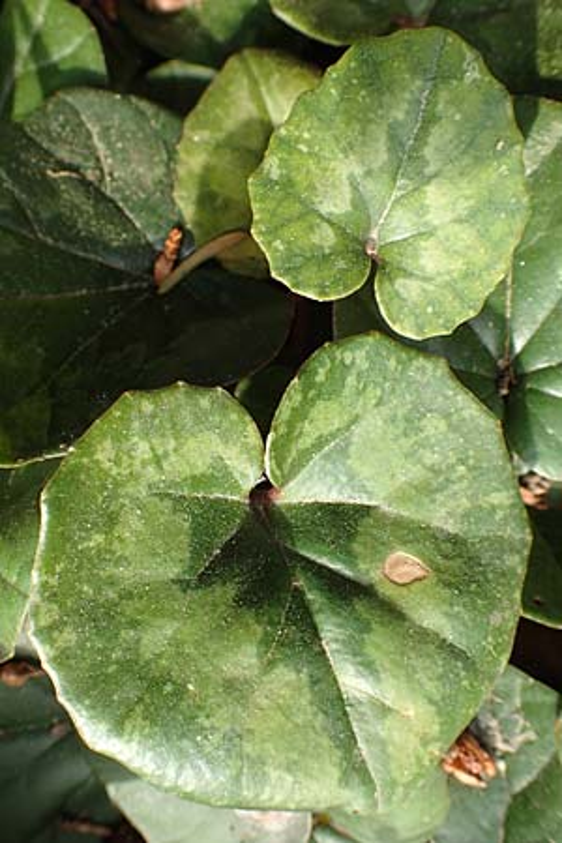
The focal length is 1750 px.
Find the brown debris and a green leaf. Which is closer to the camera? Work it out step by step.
Brown debris: pixel (167, 255), depth ≈ 27.7 cm
Green leaf: pixel (283, 583), depth ≈ 24.1 cm
Compare the depths: 24.1 < 27.7
Answer: green leaf
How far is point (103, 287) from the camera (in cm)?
27.5
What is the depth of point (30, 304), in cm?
26.7
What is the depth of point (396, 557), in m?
0.24
